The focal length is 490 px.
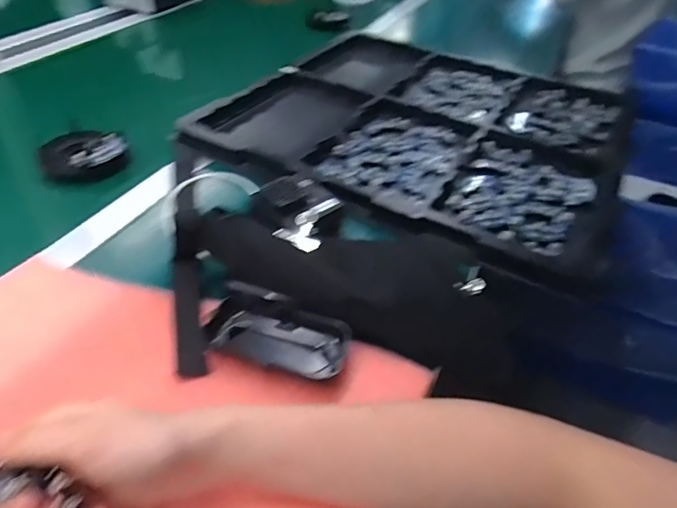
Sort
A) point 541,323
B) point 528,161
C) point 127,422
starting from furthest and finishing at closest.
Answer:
point 541,323 → point 528,161 → point 127,422

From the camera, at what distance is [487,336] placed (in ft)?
4.097

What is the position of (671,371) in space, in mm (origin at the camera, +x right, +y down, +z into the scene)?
(728, 257, 1066)

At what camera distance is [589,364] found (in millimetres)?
1129

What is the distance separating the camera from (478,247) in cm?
50.7

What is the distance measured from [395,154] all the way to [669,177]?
92.2 centimetres

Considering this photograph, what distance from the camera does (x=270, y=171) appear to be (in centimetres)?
59.6

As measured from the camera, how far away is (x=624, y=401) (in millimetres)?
1178

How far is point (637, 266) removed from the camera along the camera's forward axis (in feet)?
2.981

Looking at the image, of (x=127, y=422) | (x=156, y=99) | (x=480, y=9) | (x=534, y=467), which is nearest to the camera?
(x=127, y=422)

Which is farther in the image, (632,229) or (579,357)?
(579,357)

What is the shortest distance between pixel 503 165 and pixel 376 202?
0.216 meters

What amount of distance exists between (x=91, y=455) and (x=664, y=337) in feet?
3.543

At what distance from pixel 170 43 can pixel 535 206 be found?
3.062 ft

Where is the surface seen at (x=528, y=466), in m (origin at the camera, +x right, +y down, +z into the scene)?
(0.118, 0.132, 0.304)

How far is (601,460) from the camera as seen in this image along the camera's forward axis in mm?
298

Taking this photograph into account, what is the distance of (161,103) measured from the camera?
3.197ft

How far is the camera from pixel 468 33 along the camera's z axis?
1.469 m

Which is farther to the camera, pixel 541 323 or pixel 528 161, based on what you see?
pixel 541 323

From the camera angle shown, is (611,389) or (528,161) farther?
(611,389)

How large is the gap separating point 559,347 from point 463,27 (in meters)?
0.980

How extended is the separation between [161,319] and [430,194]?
321 millimetres

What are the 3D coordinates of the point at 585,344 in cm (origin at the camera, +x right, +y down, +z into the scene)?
(54.8, 20.1, 108.5)
